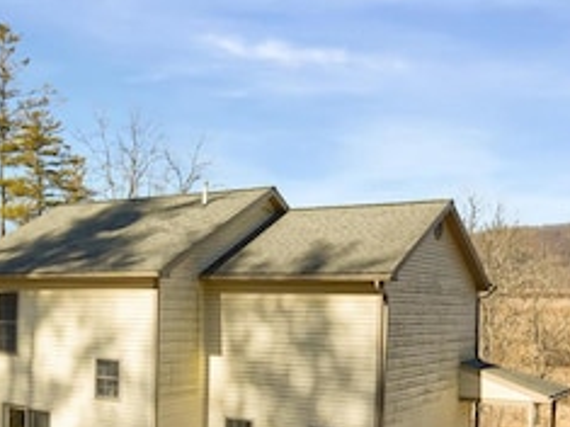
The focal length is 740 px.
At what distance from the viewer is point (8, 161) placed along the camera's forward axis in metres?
38.3

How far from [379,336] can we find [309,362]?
4.86ft

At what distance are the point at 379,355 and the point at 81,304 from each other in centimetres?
603

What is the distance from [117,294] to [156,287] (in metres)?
1.02

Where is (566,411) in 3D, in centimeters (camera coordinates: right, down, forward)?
(1577, 1152, 4461)

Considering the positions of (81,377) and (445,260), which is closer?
(81,377)

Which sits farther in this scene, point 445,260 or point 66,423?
point 445,260

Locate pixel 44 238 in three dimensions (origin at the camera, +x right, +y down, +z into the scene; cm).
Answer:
(-590, 60, 1765)

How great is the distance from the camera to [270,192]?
58.3 ft

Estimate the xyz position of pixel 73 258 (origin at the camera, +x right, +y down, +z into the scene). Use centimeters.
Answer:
(-457, 95, 1558)

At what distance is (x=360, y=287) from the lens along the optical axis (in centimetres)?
1417

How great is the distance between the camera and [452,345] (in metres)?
17.6

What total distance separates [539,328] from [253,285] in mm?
32516

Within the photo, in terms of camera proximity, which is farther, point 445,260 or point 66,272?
point 445,260

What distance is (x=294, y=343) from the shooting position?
574 inches

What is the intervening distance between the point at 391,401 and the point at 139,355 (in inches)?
192

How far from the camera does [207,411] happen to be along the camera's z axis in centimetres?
1505

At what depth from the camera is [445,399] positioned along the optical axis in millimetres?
16964

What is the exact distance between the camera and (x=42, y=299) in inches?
603

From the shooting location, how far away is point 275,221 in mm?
17853

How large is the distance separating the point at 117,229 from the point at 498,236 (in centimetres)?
2705
